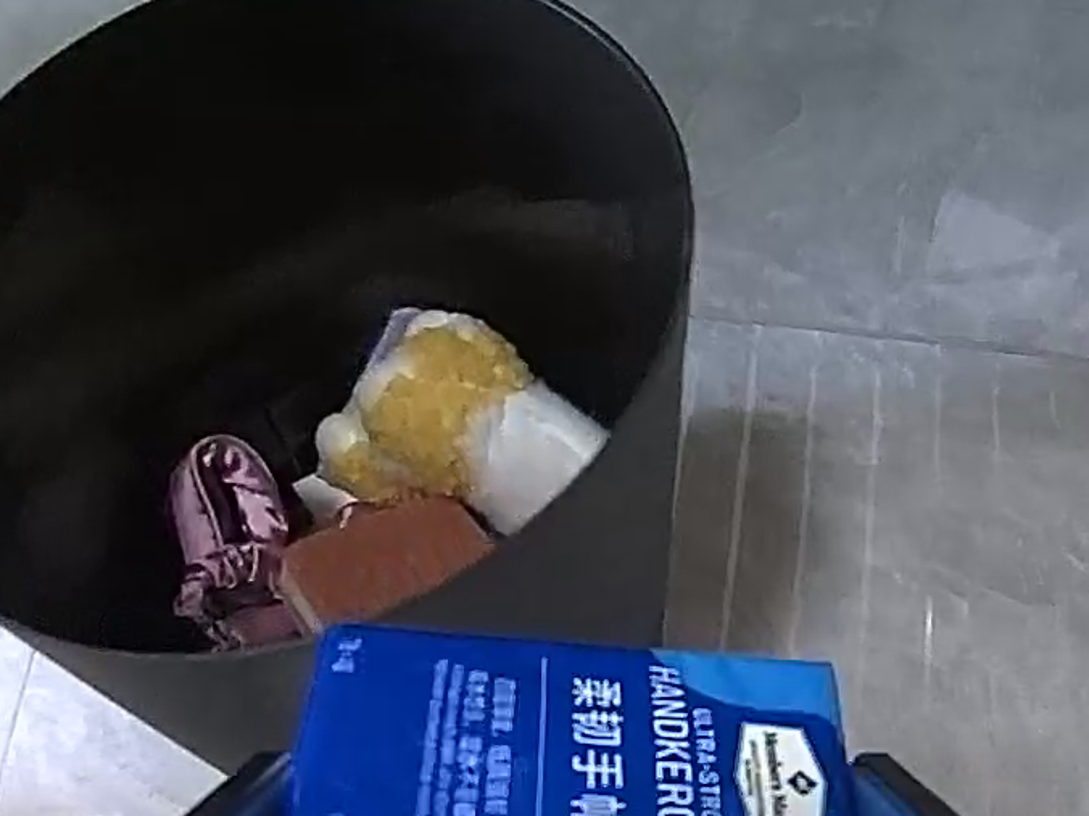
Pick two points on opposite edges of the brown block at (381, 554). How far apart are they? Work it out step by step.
Real size: about 7.5 cm
Edge pixels: (284, 603), (467, 511)
Size in pixels = sqrt((467 - 284)^2 + (603 - 511)^2) = 205 px
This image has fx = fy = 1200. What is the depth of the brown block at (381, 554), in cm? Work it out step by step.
Distance = focal length * real size / size in pixels = 1200 * 7.5 / 205 = 43.9 cm
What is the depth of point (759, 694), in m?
0.131
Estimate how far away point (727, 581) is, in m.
0.532
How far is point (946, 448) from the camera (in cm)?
55.6
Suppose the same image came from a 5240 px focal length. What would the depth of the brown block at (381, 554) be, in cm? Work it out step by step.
Distance = focal length * real size / size in pixels = 5240 * 7.5 / 205 = 191.7 cm
